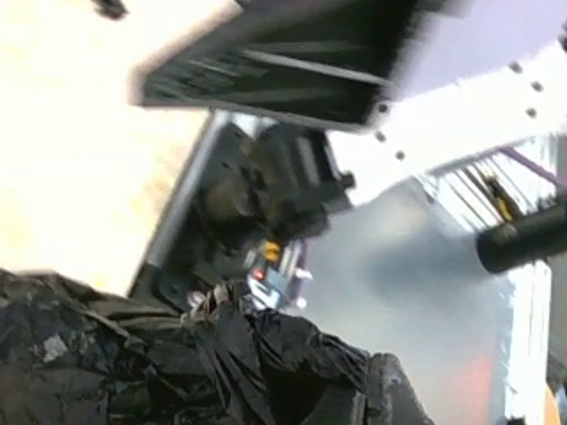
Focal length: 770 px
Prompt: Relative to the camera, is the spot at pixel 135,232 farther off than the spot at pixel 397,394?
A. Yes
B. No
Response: A

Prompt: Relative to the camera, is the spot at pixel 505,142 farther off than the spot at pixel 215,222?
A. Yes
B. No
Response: B

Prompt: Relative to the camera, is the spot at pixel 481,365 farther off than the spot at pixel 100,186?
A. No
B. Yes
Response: B

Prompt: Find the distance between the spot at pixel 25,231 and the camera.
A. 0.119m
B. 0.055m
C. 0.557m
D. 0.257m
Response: C

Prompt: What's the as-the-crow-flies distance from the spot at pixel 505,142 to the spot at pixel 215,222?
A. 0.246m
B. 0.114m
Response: A

